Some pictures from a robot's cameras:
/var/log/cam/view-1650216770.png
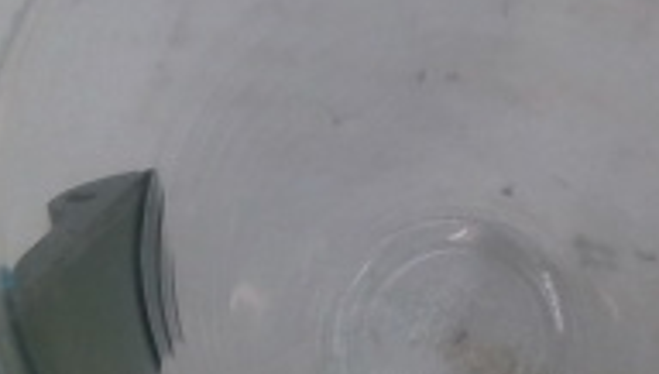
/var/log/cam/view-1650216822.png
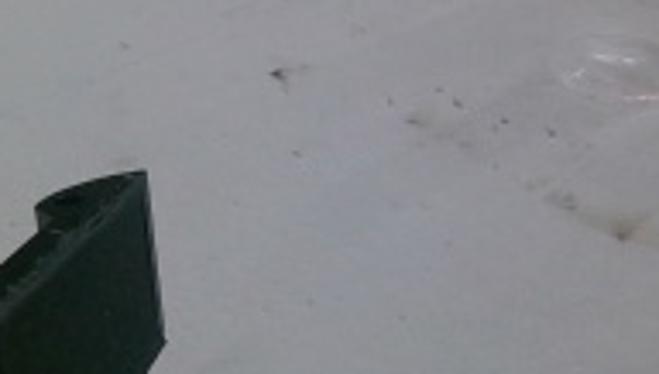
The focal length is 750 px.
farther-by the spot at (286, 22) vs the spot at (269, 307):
4 inches
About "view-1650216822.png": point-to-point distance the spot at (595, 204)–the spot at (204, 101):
5 inches
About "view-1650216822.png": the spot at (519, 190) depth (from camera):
8 inches
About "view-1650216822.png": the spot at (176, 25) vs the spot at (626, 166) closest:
The spot at (626, 166)
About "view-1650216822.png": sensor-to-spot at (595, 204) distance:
8 inches
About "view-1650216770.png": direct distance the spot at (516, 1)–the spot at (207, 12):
3 inches
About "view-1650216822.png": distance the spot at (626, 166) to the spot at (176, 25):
7 inches
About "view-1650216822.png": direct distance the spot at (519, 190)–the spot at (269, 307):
3 inches
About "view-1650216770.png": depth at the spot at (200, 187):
6 inches
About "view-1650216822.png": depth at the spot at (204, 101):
9 inches
